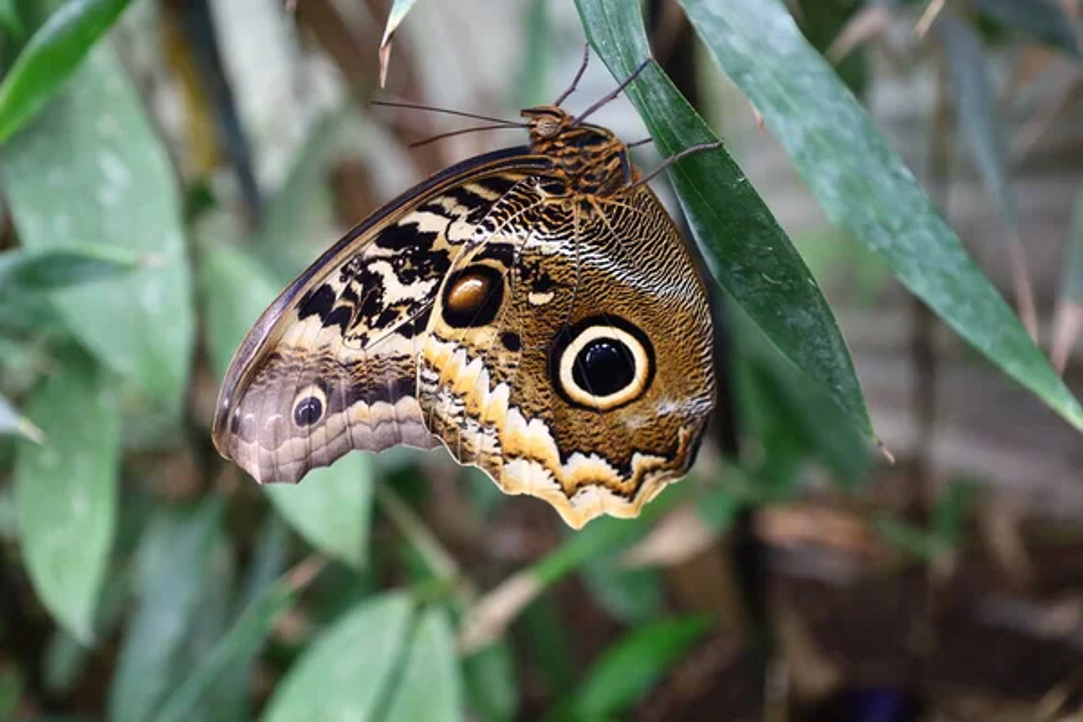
Operator: The leaf blade at column 69, row 491: more than 24 centimetres from the lens or not?
Robot: yes
Operator: Determine the distance from the leaf blade at column 69, row 491 to the surface at column 55, row 266. Use cm. Round it. Don't use digits.
Robot: eight centimetres
Operator: How distant is the surface at column 717, row 35 from the surface at column 401, row 405 (cm)? Round it. Don't use digits.
Robot: ten centimetres
Operator: What's the z-distance of the surface at column 717, row 35 from the camera (cm)? Round it. Don't use digits.
Robot: twenty centimetres
Operator: Range to the surface at column 531, row 343 (cm)? Round it. Don't use digits.
Robot: twenty-six centimetres
